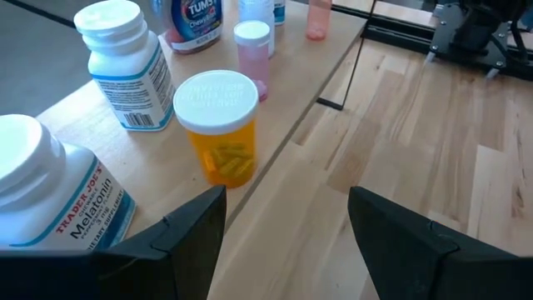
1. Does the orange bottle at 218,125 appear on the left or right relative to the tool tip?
left
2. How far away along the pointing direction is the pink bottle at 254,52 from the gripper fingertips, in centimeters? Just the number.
11.6
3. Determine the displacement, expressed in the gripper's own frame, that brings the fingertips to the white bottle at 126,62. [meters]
left by 0.101, up by 0.051, forward by 0.083
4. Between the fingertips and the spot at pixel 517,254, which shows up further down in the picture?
the spot at pixel 517,254
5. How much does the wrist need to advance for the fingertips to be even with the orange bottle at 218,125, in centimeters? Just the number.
3.1
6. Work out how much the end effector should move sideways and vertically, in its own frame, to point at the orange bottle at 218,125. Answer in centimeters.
left by 3.4, up by 2.3
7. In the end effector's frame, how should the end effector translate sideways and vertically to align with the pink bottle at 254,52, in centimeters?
left by 2.1, up by 5.7
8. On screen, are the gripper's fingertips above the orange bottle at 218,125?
no
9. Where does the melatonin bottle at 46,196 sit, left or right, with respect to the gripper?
left
